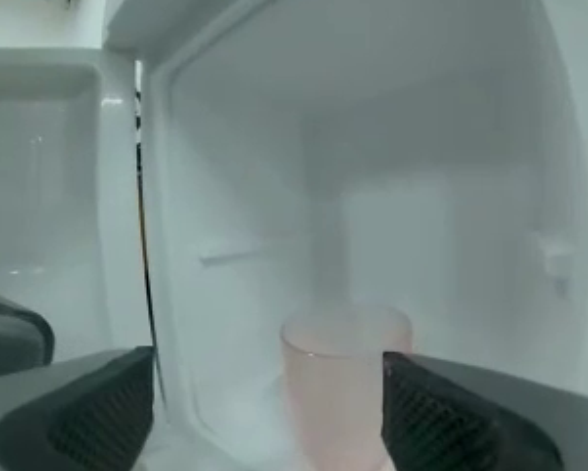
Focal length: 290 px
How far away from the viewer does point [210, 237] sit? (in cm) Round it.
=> 23
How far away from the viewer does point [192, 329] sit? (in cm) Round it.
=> 22
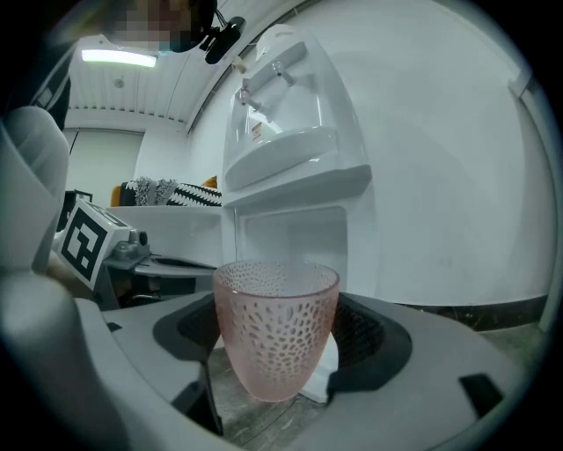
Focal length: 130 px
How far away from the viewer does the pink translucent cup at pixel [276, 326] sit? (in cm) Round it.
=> 6
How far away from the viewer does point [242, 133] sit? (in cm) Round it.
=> 29
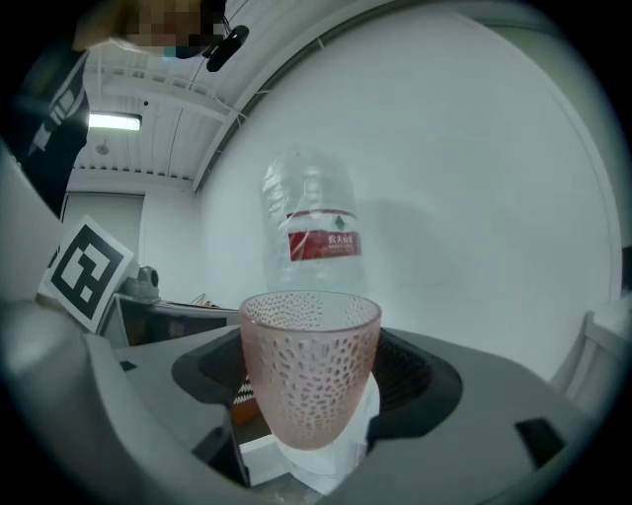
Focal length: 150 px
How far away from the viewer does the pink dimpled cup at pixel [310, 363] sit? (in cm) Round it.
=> 5
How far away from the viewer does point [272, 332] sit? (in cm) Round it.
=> 5
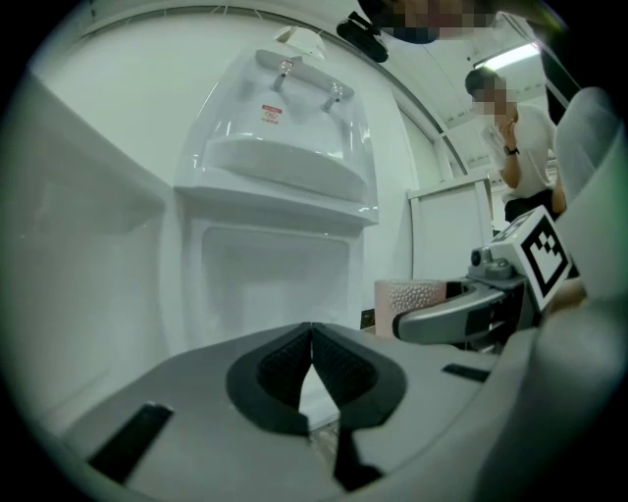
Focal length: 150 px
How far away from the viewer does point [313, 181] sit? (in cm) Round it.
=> 16
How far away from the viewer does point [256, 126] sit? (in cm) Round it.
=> 17
